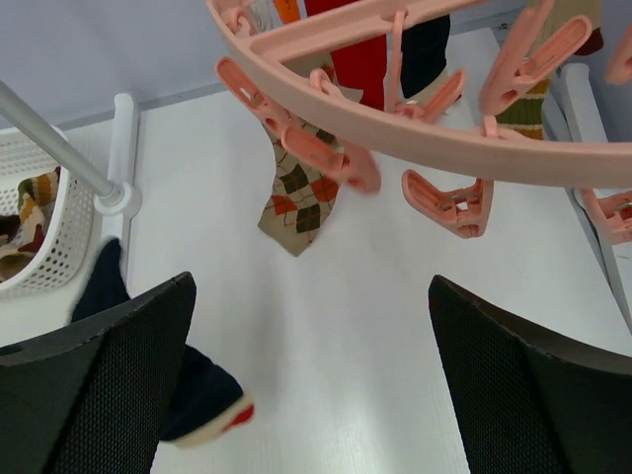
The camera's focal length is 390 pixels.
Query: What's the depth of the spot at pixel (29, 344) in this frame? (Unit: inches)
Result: It's about 3.2 in away.
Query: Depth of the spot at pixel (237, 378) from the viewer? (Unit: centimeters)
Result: 43.9 cm.
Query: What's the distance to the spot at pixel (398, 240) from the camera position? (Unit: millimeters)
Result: It's 470 mm away.
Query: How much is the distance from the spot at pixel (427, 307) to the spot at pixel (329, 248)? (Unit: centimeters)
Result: 13.5 cm or so.
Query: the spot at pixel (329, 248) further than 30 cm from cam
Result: yes
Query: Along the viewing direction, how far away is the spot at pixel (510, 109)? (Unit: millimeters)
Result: I'd say 472 mm.
